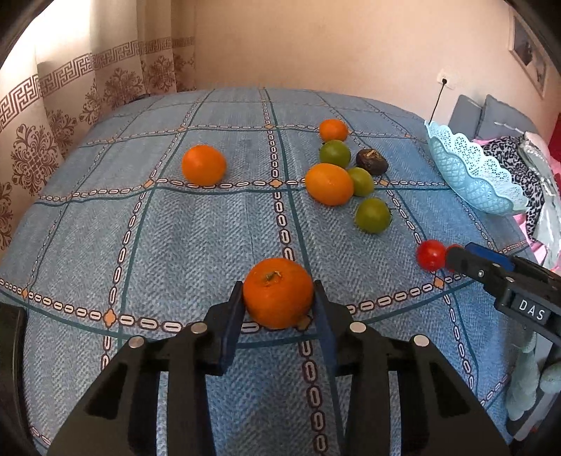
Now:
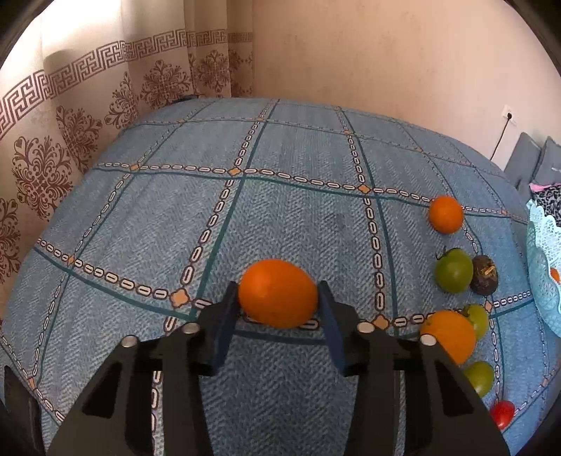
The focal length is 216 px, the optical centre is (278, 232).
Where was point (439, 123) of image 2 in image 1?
[372, 95]
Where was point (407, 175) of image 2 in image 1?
[307, 117]
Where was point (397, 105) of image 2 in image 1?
[329, 84]
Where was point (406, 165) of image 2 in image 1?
[308, 113]
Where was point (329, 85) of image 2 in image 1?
[265, 75]
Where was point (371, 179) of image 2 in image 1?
[275, 121]
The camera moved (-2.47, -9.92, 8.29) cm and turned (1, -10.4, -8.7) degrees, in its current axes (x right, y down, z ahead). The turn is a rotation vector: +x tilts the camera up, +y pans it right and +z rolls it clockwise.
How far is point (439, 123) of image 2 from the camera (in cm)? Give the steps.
Match in image 1: (372, 95)
Lens distortion: too large to triangulate
Depth by eye ≈ 80.4 cm
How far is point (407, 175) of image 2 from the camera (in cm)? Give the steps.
Match in image 1: (307, 117)
Lens distortion: too large to triangulate
Depth by eye ≈ 22.0 cm
